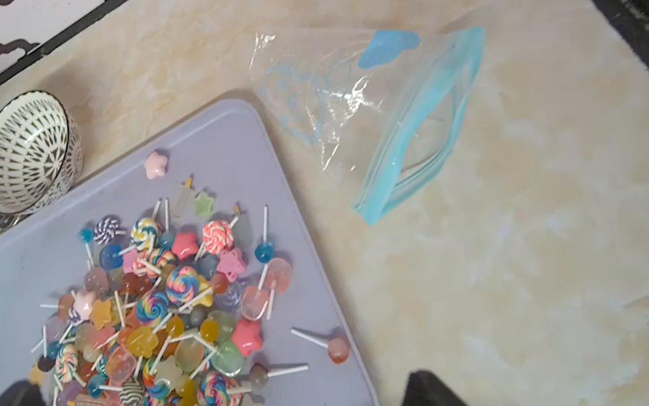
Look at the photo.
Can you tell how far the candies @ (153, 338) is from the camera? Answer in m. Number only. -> 0.346
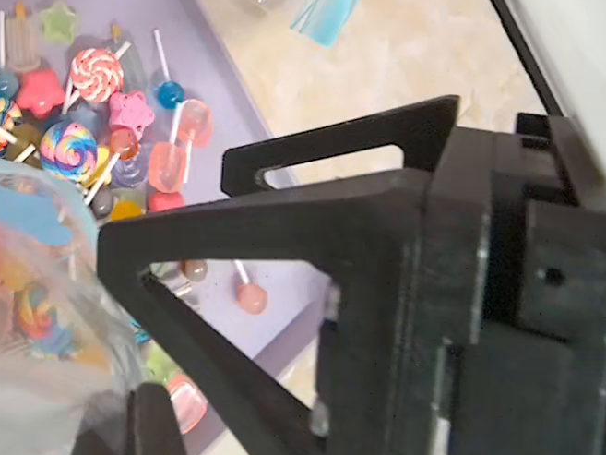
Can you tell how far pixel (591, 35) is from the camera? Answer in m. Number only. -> 0.150
